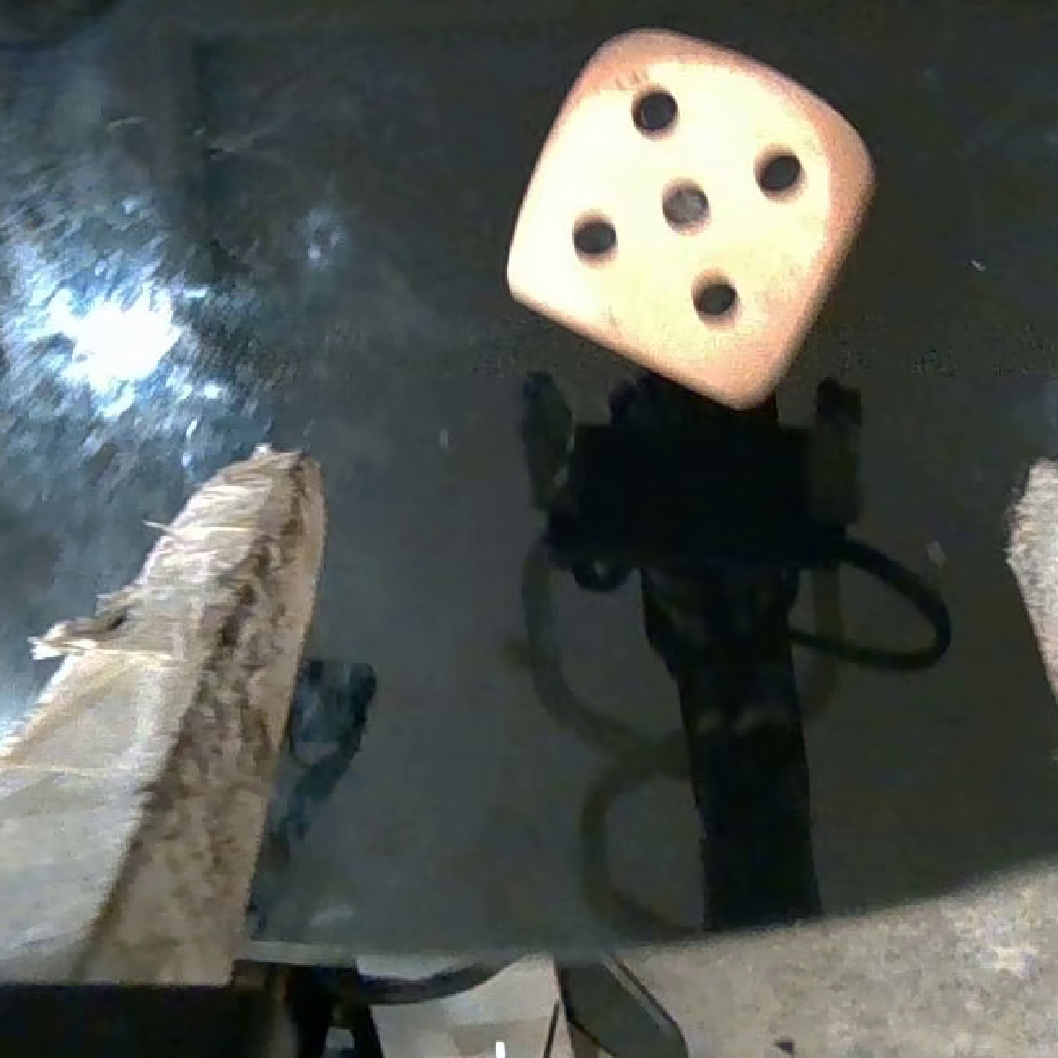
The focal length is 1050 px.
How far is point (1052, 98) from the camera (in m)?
0.21
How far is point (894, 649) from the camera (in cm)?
23.2
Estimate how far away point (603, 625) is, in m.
0.24
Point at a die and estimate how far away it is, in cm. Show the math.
Pixel: (700, 181)
Opposite edges: (618, 353), (761, 66)
Apparent size = √((761 - 618)² + (353 - 66)²) = 321 px
Actual size ≈ 5.1 cm
Distance from the camera = focal length · actual size / apparent size = 1050 · 5.1 / 321 = 16.7 cm
